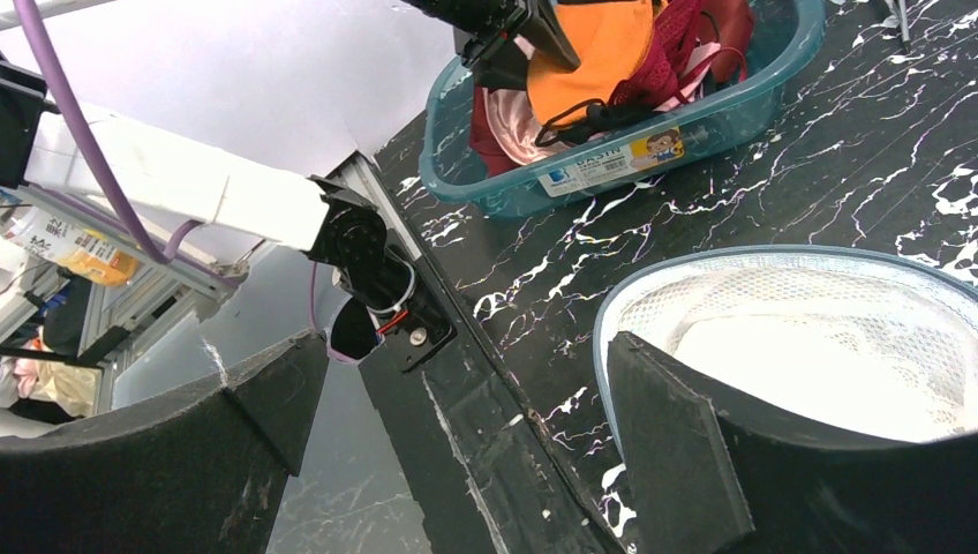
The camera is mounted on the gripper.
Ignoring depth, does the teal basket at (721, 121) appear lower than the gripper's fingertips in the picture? no
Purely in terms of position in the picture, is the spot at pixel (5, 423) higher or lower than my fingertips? lower
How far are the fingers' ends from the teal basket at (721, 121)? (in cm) 34.6
